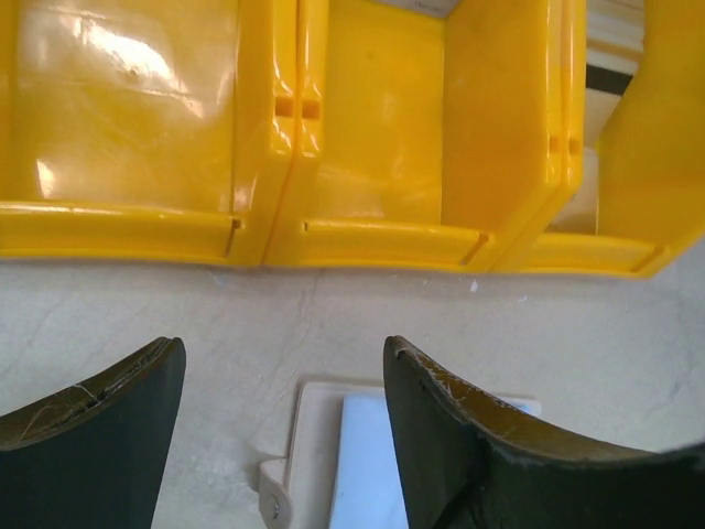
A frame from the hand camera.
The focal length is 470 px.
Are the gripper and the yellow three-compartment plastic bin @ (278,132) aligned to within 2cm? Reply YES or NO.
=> NO.
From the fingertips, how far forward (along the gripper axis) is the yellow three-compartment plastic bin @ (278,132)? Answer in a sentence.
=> The approach-axis offset between the TCP and the yellow three-compartment plastic bin @ (278,132) is 65mm.
